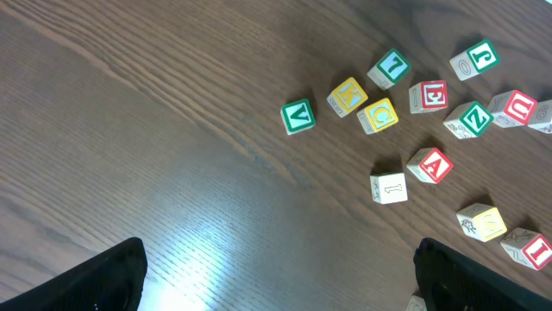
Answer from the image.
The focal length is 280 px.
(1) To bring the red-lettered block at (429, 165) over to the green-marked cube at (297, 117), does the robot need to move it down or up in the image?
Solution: up
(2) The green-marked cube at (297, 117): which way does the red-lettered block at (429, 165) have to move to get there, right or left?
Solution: left
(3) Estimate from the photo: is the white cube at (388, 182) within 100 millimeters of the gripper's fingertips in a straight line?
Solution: No.
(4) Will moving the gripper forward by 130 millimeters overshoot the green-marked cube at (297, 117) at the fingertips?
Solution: No.
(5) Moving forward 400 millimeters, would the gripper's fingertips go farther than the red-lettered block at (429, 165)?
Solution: Yes.
